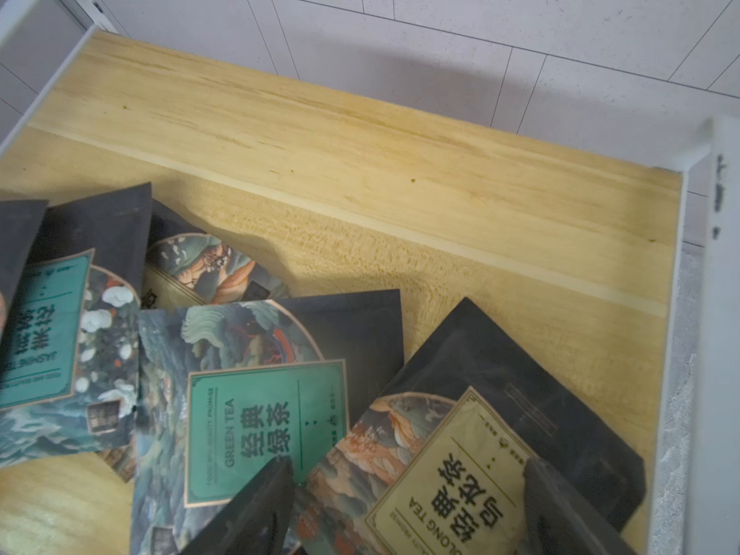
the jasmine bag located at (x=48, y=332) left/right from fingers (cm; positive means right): -12.6
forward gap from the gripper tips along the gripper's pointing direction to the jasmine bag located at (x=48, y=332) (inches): 1.1
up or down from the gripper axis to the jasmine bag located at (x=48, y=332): up
